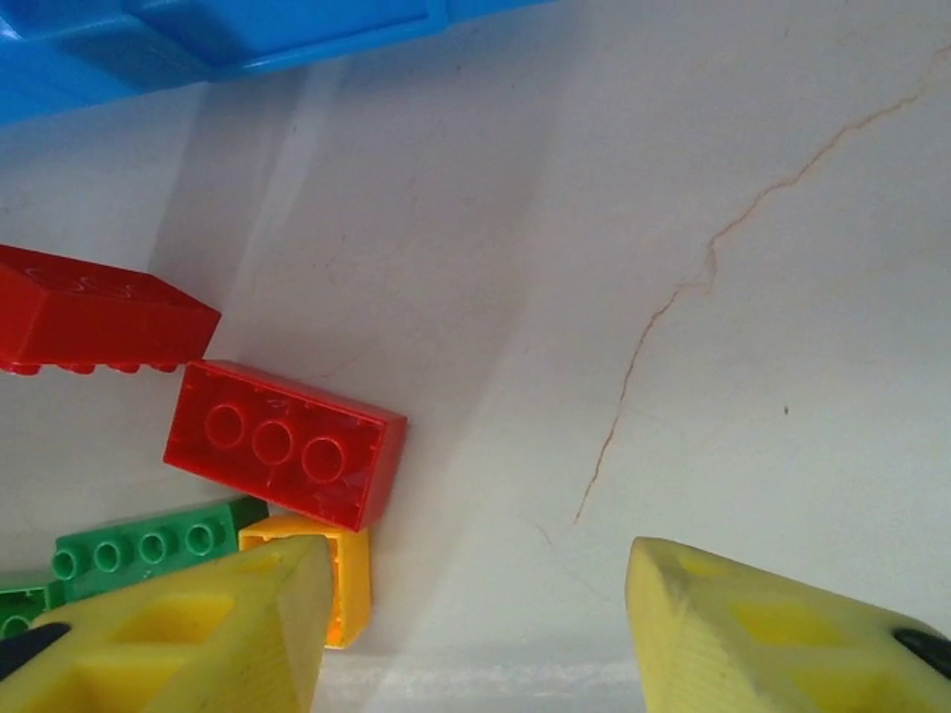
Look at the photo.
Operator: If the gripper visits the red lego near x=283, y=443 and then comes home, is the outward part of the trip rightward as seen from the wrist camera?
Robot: no
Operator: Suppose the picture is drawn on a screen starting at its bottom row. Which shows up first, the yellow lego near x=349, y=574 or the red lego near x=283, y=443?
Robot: the yellow lego
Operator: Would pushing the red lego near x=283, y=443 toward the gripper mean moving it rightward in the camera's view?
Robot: yes
